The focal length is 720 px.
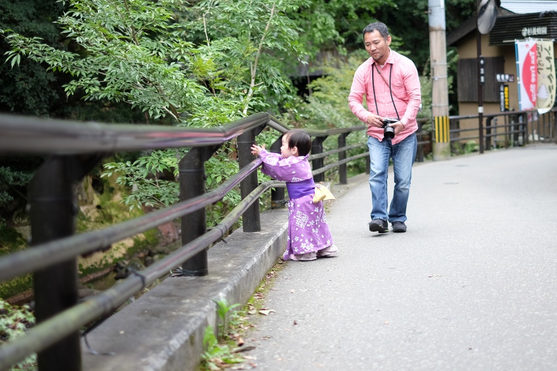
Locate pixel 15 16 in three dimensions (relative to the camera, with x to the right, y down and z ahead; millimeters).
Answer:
(-4300, -2772, 11871)

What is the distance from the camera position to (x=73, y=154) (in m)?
2.42

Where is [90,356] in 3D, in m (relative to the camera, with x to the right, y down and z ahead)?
(-0.72, 0.65, 2.77)

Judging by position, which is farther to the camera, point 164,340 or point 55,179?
point 164,340

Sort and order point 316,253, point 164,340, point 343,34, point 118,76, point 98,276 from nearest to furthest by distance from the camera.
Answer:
1. point 164,340
2. point 316,253
3. point 118,76
4. point 98,276
5. point 343,34

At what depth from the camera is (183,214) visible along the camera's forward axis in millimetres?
3411

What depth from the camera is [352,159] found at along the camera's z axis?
44.8 feet

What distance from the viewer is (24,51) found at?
8.51 m

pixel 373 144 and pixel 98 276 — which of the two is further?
pixel 98 276

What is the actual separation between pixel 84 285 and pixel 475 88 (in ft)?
63.9

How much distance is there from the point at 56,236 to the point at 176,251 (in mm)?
1006

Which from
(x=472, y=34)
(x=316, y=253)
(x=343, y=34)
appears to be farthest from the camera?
(x=472, y=34)

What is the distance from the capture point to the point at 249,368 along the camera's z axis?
339 cm

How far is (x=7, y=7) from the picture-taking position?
11.8 meters

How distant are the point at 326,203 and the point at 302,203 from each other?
4616mm

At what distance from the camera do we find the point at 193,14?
43.1ft

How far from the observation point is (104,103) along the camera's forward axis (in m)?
14.5

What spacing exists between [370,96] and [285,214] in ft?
4.76

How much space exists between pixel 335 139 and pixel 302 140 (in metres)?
10.7

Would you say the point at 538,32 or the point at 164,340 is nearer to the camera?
the point at 164,340

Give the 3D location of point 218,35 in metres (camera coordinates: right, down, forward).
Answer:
(-0.89, -2.23, 10.71)

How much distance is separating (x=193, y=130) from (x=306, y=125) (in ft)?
43.0

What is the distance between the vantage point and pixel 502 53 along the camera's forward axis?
91.8 ft
